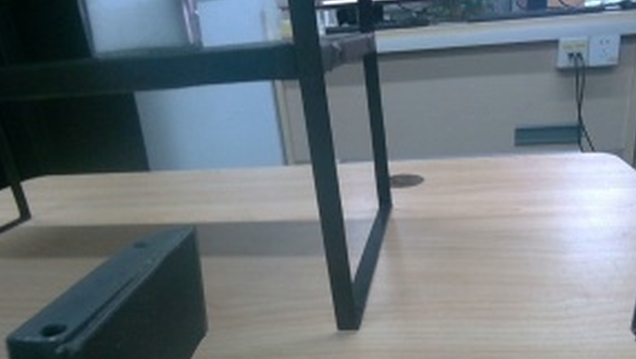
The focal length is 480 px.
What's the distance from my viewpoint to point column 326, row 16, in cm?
Roughly 177.5 centimetres from the viewpoint.
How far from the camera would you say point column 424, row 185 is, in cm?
Roughly 53.5 centimetres.
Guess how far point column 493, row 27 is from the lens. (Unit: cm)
Depth: 147.8 centimetres.
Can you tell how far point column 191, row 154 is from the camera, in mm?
It's roughly 1850 millimetres from the lens.
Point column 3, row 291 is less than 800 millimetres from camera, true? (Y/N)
Y.
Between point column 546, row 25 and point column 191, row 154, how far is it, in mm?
Around 1286 millimetres, point to point.
